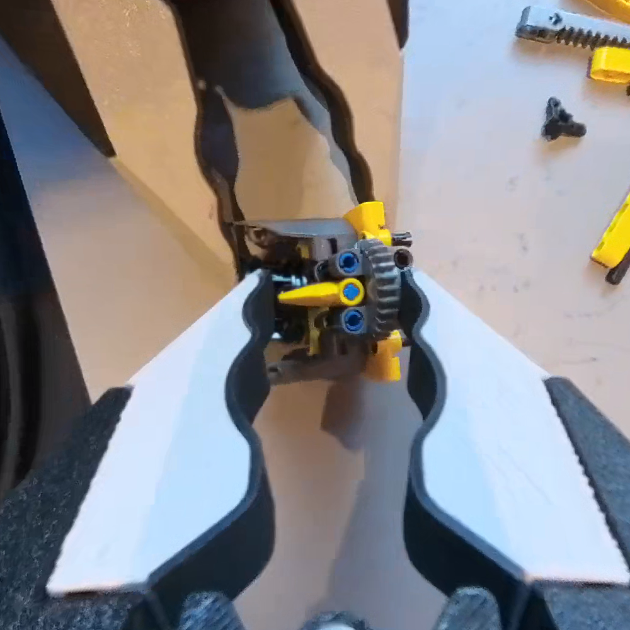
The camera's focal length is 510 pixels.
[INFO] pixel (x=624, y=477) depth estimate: 7 cm
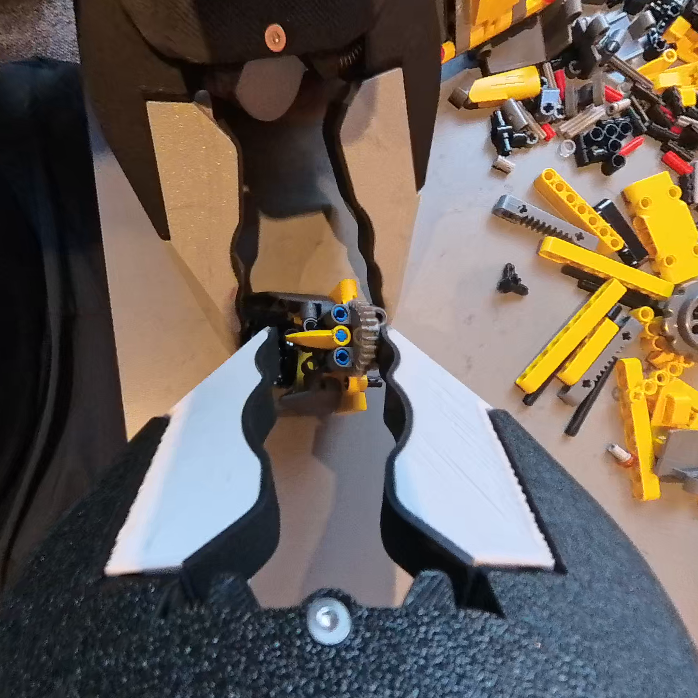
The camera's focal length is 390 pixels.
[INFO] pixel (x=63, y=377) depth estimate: 26 cm
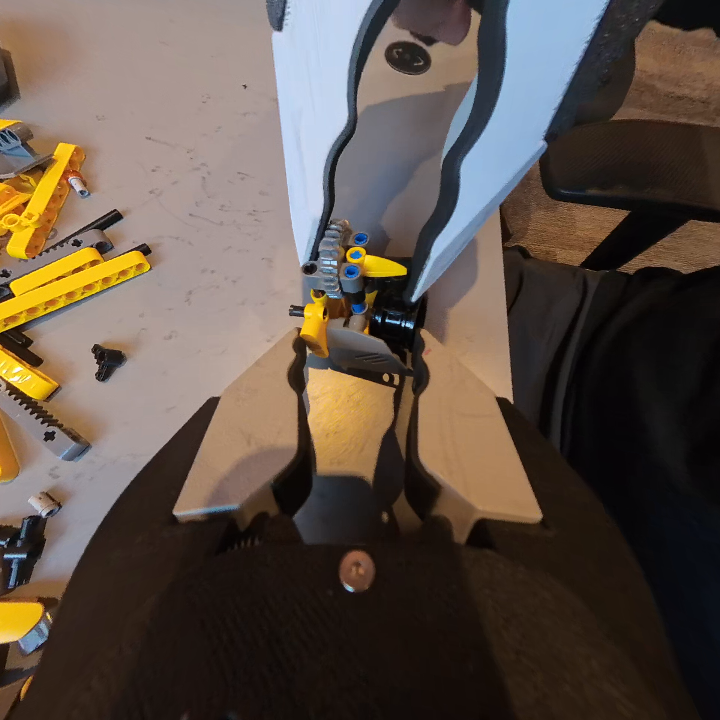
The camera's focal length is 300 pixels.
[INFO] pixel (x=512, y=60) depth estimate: 8 cm
